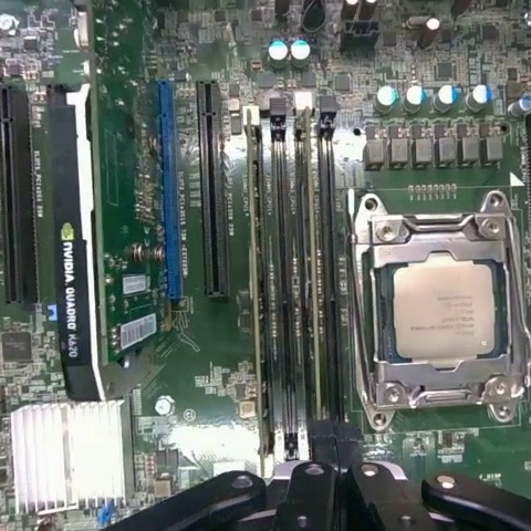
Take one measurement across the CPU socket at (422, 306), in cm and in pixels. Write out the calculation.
Physical span: about 7.6 cm
Edge pixels: (352, 311), (522, 300)
Span in the image = sqrt((522 - 352)^2 + (311 - 300)^2) = 170 px
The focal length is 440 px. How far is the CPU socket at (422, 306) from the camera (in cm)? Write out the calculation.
Depth = focal length * physical span / span in the image = 440 * 7.6 / 170 = 19.7 cm
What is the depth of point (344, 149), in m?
0.191
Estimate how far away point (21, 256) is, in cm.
18.0
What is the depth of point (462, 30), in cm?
19.3
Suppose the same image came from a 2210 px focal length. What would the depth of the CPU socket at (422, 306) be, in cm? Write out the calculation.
Depth = focal length * physical span / span in the image = 2210 * 7.6 / 170 = 98.8 cm
